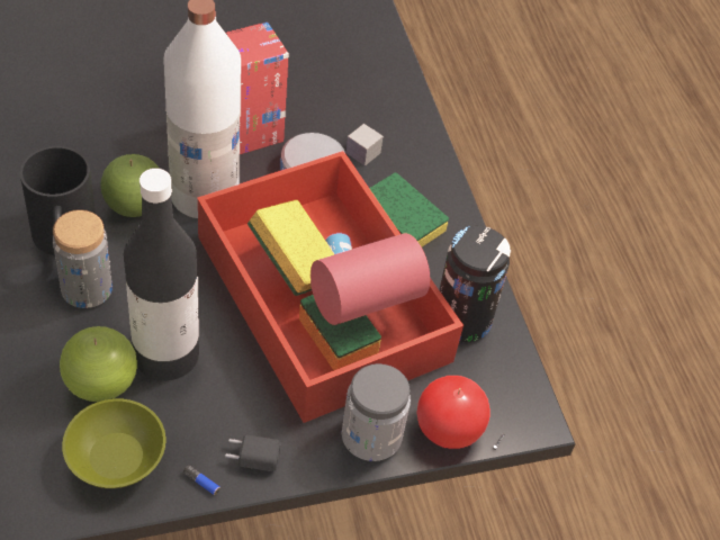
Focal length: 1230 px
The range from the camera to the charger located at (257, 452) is 135 cm.
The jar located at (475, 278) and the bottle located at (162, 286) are 35 cm apart.
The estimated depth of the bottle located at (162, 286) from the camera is 128 cm.
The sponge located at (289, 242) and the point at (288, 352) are 15 cm apart.
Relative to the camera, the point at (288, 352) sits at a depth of 137 cm.
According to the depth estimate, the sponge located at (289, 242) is 146 cm from the camera.
